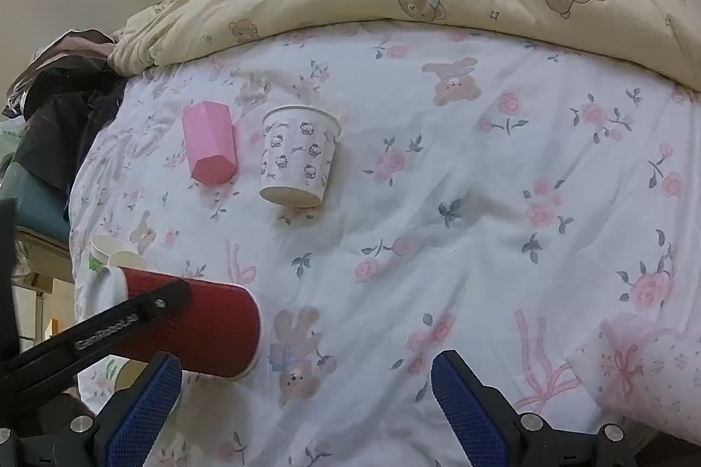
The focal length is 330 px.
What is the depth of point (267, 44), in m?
0.41
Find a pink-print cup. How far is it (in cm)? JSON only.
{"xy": [302, 135], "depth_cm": 25.0}
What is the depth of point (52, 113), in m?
0.71
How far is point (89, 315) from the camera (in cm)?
20.5
